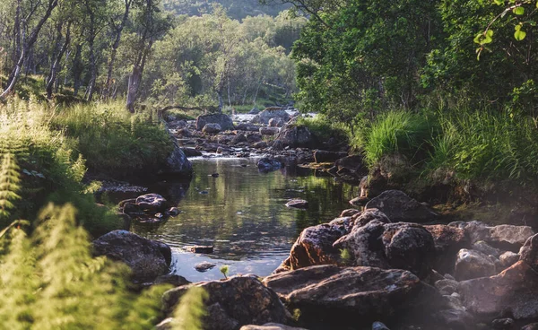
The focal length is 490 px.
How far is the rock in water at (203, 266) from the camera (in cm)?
877.3
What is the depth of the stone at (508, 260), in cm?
793.8
